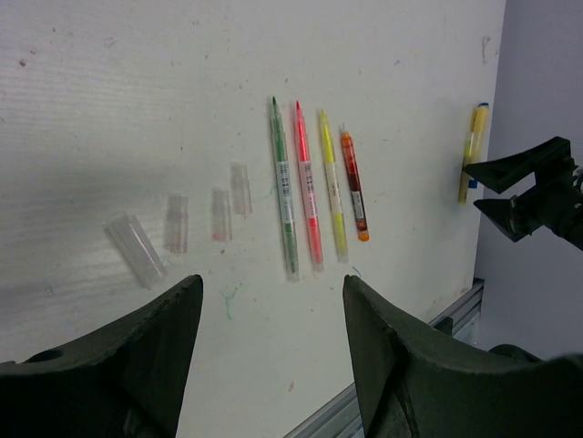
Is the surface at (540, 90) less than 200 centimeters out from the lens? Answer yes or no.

yes

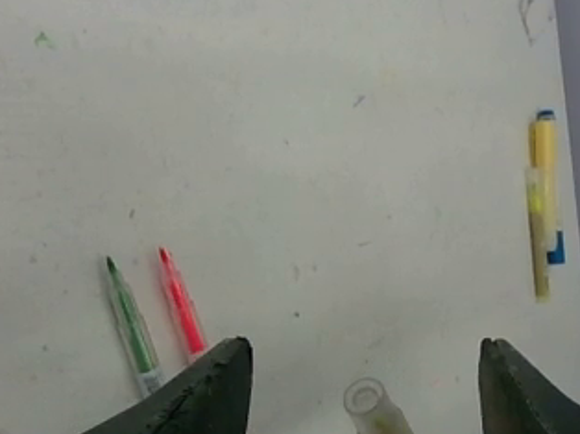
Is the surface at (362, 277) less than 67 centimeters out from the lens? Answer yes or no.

yes

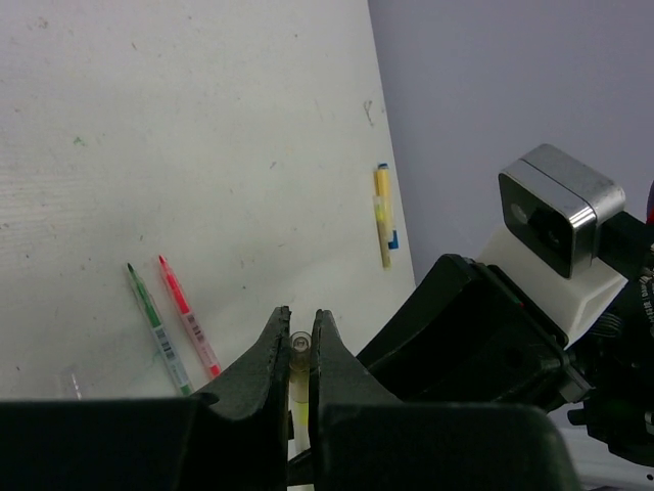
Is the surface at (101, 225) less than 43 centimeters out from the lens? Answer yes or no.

yes

